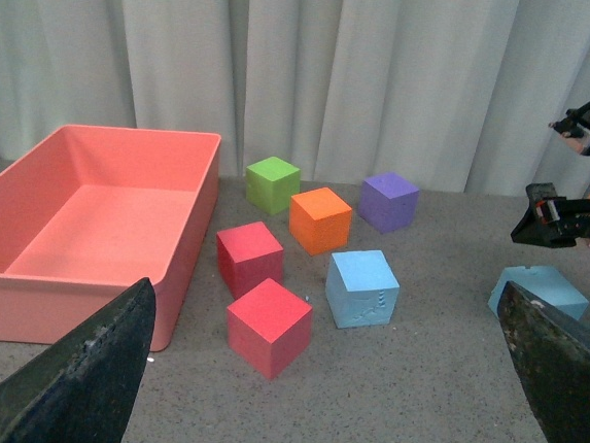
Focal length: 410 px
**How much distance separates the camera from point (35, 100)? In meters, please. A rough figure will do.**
Relative to the camera, point (35, 100) sits at a depth of 0.67 m.

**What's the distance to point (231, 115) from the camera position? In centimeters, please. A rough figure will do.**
Along the camera's viewing axis, point (231, 115) is 66 cm out.

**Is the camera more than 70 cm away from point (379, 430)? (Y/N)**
N

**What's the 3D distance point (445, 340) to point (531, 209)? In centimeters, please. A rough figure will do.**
A straight line from point (445, 340) to point (531, 209) would be 16 cm long.

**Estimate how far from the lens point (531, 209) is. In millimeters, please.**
The camera sees point (531, 209) at a depth of 415 mm.

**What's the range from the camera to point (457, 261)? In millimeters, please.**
Relative to the camera, point (457, 261) sits at a depth of 567 mm.

